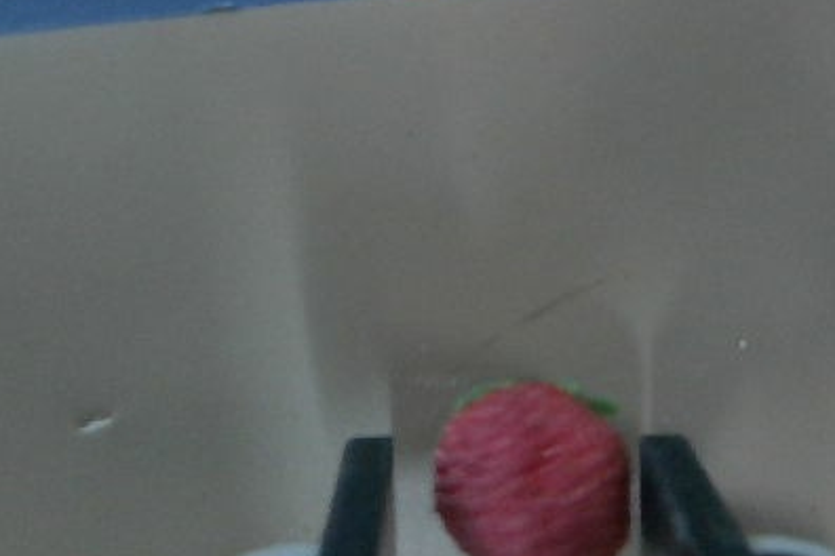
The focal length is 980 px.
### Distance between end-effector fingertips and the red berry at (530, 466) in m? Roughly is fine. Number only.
0.02

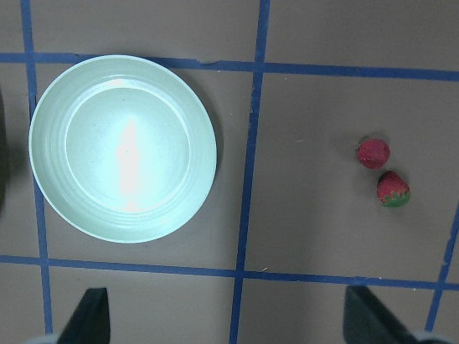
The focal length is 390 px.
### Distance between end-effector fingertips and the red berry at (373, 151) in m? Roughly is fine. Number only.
0.31

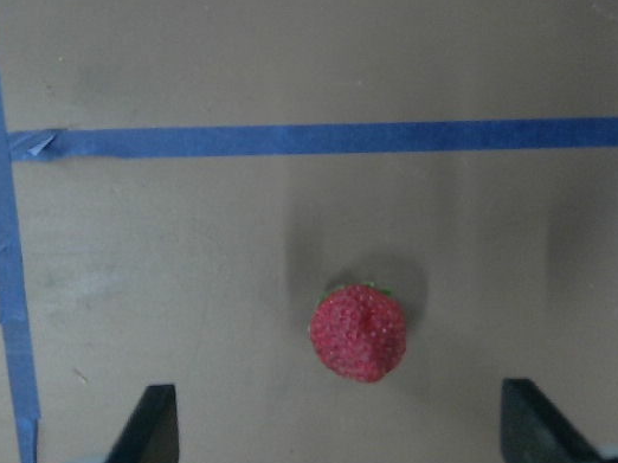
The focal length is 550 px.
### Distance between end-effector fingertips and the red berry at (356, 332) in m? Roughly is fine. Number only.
0.02

